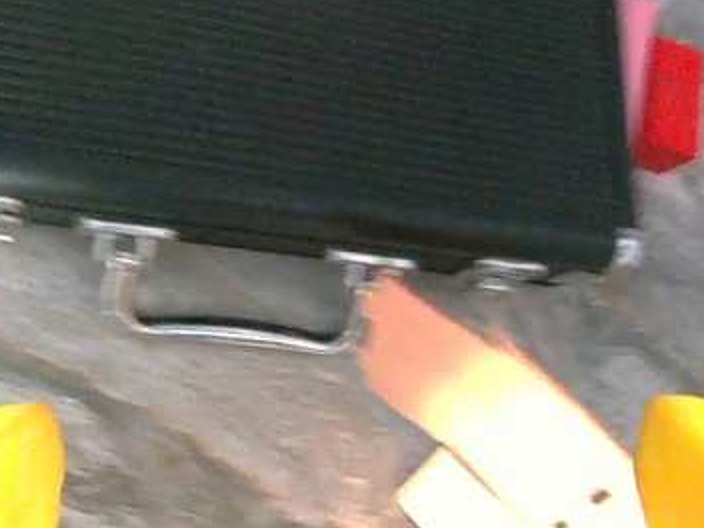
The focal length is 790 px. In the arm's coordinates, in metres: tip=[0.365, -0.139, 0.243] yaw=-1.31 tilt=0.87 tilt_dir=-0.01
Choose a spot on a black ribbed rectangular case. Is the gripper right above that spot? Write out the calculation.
Black ribbed rectangular case: at (227, 9)
Going straight down, the gripper lands at: (160, 457)
Offset right in the picture: about 0.005 m
Offset up in the picture: about 0.153 m
Picture right, in the arm's axes = (cos(yaw), sin(yaw)) = (cos(-1.31), sin(-1.31)) = (0.258, -0.966)
Picture up, in the arm's axes = (-sin(yaw), cos(yaw)) = (0.966, 0.258)
Move = offset right * picture right + offset up * picture up = 0.005 * (0.258, -0.966) + 0.153 * (0.966, 0.258) = (0.149, 0.035) m
New position = tip + move = (0.365, -0.139) + (0.149, 0.035) = (0.514, -0.104) m
Length of the move = sqrt(0.149^2 + 0.035^2) = 0.153 m
Lined up (within 0.02 m)? 0.153 >= 0.02, so no
